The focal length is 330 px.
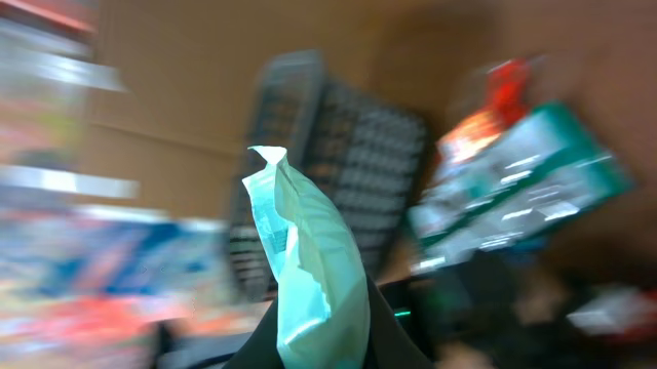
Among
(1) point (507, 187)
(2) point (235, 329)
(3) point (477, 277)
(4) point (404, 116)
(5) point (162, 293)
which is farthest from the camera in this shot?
(2) point (235, 329)

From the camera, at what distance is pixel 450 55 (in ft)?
2.059

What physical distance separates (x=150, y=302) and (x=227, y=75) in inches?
27.37

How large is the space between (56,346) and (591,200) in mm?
1271

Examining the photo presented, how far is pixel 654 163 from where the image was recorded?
345 mm

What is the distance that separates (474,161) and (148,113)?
0.709 m

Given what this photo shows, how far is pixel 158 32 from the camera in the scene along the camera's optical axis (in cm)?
72.0

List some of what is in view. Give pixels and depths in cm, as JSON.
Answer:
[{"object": "pouch", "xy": [307, 268], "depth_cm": 7.3}]

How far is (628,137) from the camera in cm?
36.8

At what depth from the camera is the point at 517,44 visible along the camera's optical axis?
0.509 meters

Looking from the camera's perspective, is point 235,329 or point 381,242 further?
point 235,329

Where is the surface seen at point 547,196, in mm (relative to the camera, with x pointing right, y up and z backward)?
(277, -17, -412)

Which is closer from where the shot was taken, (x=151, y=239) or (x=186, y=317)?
(x=151, y=239)

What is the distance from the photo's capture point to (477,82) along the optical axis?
0.554 m

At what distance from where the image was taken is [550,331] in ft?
0.999

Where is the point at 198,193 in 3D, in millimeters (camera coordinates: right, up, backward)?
(-341, -28, -894)

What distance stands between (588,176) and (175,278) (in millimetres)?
991

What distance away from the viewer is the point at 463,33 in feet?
1.999
